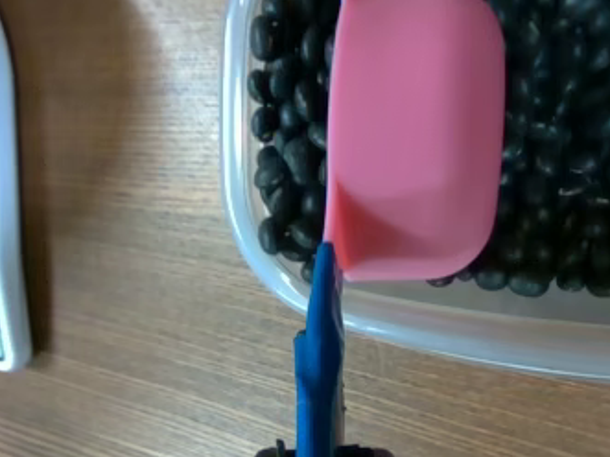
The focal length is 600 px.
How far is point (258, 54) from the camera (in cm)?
15.7
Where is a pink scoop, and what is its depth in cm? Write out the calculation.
Position in the image: (415, 111)
Opposite edges: (328, 126), (503, 134)
Size in pixels = sqrt((503 - 328)^2 + (134 - 126)^2) = 175 px
True size ≈ 3.9 cm
Distance from the camera = focal length * true size / size in pixels = 600 * 3.9 / 175 = 13.4 cm
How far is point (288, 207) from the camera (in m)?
0.160
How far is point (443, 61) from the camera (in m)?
0.128
